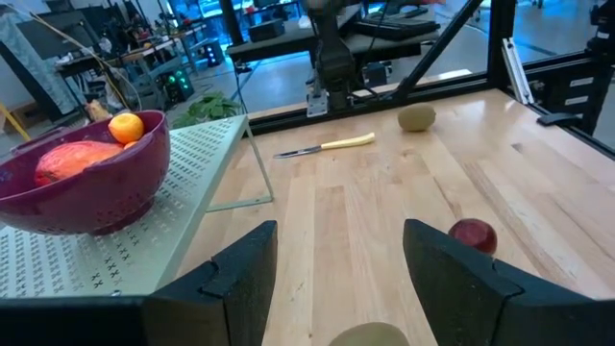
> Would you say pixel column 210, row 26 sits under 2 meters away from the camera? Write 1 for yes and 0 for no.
0
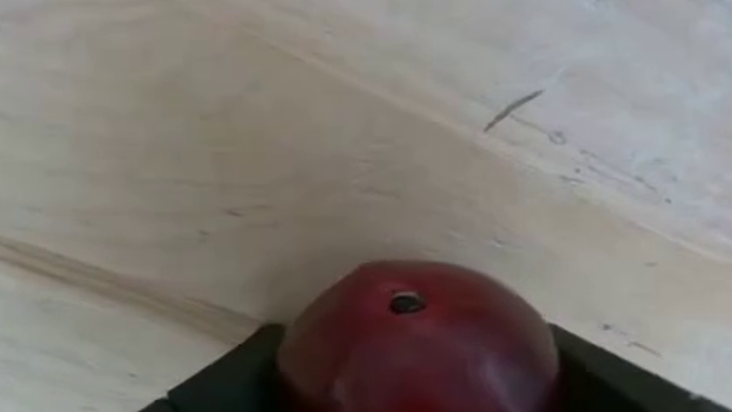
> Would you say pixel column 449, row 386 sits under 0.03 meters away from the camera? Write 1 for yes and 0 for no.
0
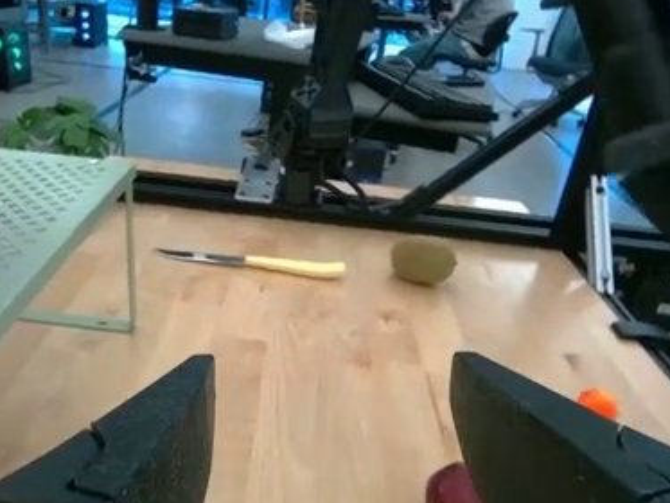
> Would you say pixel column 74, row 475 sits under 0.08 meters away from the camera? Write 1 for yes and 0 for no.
1
